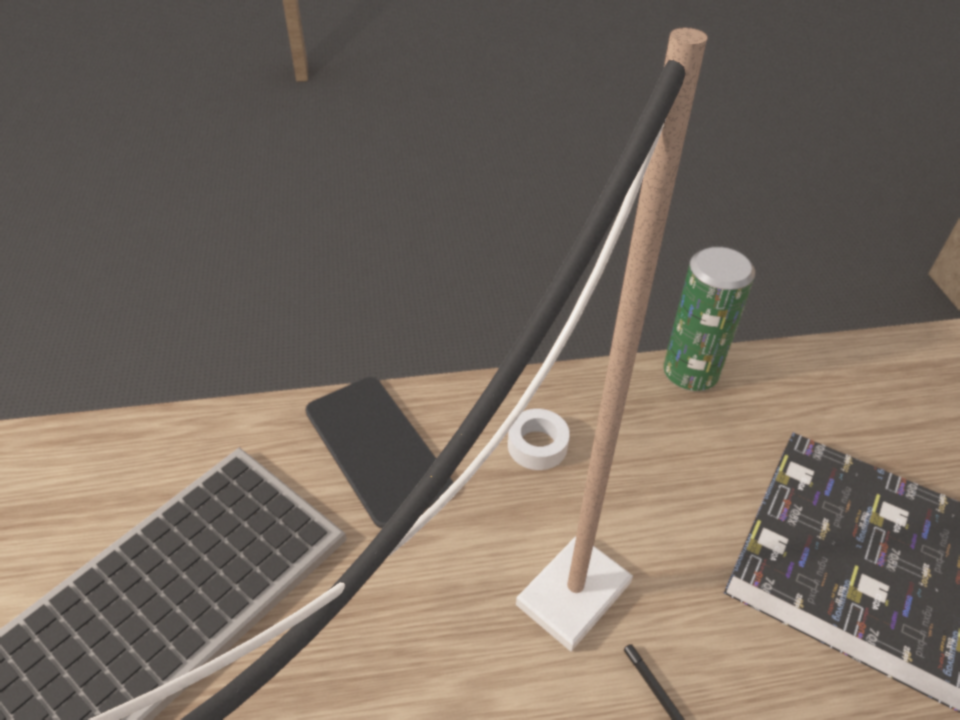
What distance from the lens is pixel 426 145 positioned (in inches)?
89.73

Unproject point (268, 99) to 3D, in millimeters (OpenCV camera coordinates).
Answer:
(-669, -823, 2458)

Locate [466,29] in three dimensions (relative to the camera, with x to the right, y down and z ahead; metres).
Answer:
(-0.049, -1.202, 2.828)

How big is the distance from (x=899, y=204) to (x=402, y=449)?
75.99 inches

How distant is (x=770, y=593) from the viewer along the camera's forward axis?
55.7 centimetres

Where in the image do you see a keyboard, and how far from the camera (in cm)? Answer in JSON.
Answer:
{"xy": [163, 596], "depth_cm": 56.6}

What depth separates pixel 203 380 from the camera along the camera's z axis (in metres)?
1.63

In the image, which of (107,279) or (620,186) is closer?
(620,186)

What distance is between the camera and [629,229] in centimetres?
200.8

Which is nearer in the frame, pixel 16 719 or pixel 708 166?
pixel 16 719

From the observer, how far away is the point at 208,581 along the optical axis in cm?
57.4

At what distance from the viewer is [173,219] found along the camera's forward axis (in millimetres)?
2018

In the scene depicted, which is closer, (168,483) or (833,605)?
(833,605)

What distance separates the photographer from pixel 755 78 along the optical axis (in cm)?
258.8

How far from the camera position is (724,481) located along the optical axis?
25.88 inches

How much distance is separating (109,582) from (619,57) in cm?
254.7

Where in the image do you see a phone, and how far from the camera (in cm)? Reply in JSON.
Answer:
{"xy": [372, 446], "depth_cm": 66.9}

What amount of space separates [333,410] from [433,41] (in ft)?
7.78

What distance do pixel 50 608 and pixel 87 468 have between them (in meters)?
0.14
